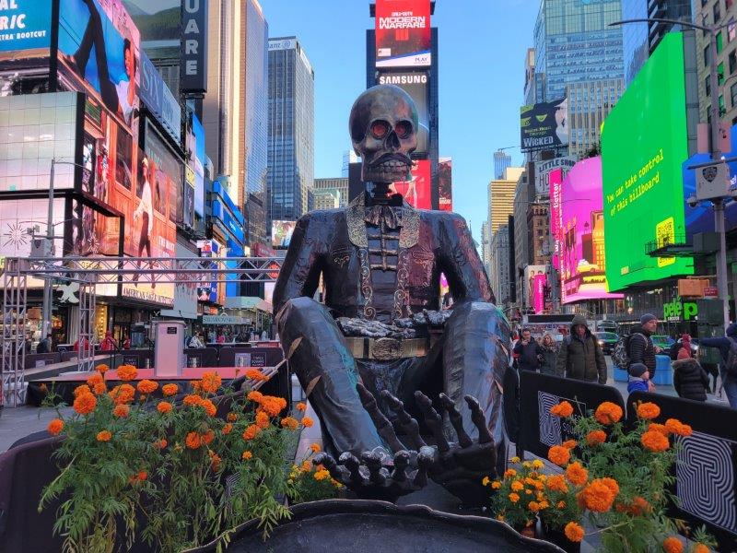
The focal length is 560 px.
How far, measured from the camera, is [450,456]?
7.20 ft

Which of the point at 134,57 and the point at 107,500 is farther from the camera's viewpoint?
the point at 134,57

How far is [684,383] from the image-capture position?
7.73m

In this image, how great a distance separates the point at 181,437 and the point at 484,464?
1.23 meters

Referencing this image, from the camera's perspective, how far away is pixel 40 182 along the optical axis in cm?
2767

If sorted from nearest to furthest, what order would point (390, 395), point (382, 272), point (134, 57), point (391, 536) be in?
1. point (391, 536)
2. point (390, 395)
3. point (382, 272)
4. point (134, 57)

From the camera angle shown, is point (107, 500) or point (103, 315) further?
point (103, 315)

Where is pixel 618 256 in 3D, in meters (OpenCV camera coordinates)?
(19.15, -1.52, 42.53)

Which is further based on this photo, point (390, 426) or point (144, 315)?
point (144, 315)

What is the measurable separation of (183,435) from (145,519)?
78 cm

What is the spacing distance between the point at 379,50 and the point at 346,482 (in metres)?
40.6

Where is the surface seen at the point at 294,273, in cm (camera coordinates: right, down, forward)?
(-48, -2, 361)

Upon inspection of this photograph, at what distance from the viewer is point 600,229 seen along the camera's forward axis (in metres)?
56.3

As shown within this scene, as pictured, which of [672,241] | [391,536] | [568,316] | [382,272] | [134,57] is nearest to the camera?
[391,536]

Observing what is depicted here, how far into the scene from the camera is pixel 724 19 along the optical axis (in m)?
33.1

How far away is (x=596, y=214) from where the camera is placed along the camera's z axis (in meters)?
56.8

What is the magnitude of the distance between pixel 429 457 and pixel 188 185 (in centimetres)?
5287

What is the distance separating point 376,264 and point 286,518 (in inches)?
77.2

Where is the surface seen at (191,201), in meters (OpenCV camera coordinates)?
(-16.78, -7.10, 52.56)

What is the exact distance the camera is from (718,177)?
35.8 ft

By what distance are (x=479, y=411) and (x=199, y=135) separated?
200 ft

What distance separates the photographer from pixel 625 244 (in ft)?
132

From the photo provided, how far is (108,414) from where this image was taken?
2133 millimetres
